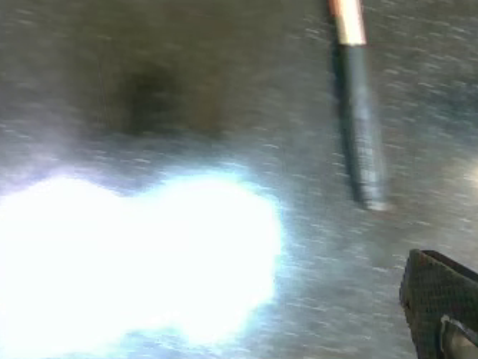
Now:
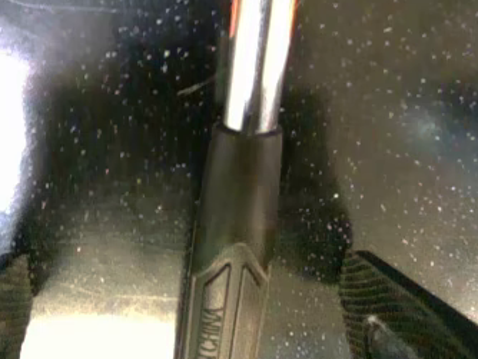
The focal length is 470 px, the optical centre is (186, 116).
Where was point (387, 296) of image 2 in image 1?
on the gripper
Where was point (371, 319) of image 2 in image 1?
on the gripper
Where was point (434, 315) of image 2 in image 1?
on the gripper
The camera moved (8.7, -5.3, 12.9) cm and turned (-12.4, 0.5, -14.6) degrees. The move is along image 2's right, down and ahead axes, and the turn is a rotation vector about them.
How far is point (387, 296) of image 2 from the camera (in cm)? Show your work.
Match in image 1: it moves with the camera, so can't triangulate
Depth by eye ~ 7.8 cm
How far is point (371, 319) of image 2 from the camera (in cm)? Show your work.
Match in image 1: it moves with the camera, so can't triangulate
Depth by eye ~ 8.2 cm
